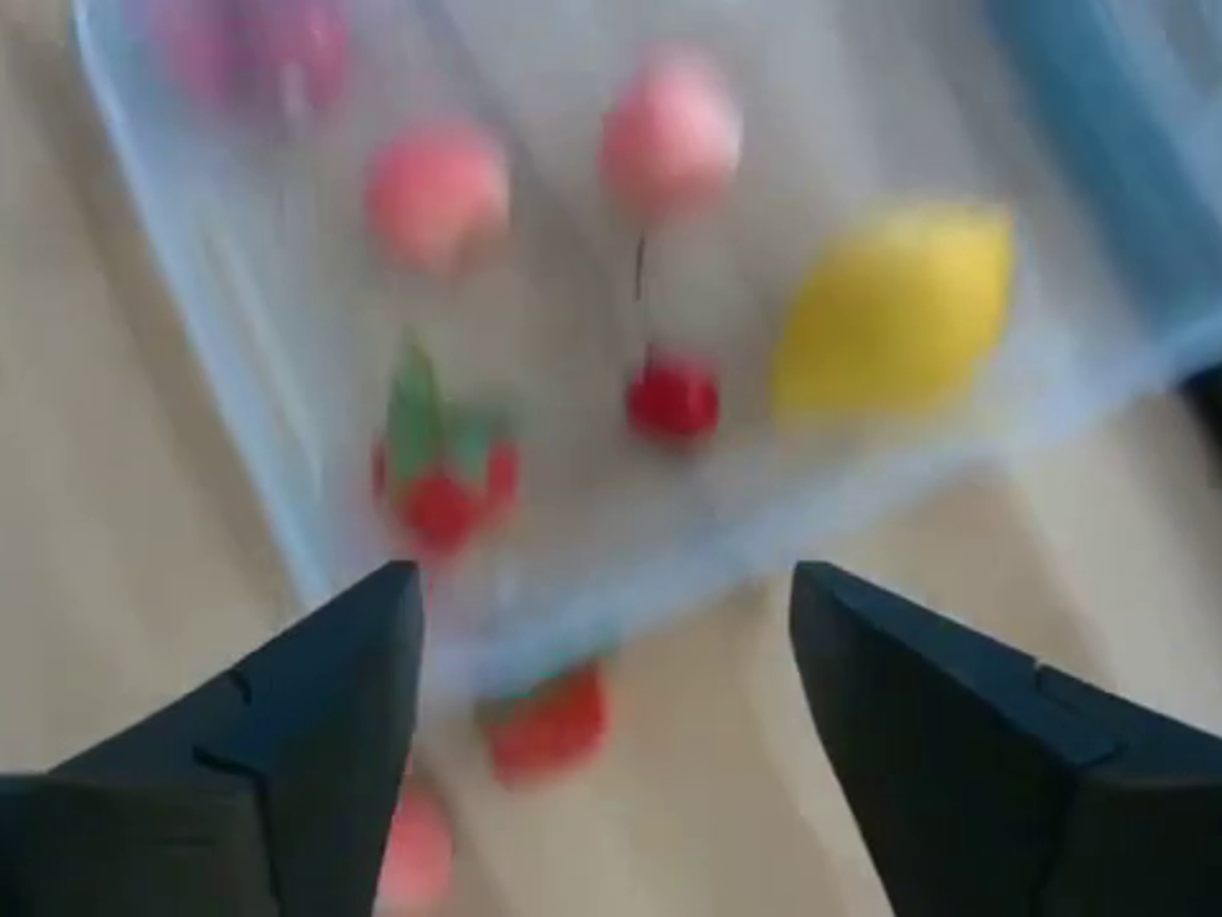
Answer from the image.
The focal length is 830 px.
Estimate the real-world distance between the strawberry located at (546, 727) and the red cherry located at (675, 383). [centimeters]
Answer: 8.3 centimeters
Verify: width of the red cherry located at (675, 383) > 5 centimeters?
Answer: no
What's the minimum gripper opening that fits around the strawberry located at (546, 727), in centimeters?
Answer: 2.8 centimeters
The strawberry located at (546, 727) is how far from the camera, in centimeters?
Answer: 17.8 centimeters
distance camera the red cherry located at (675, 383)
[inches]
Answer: 7.6 inches
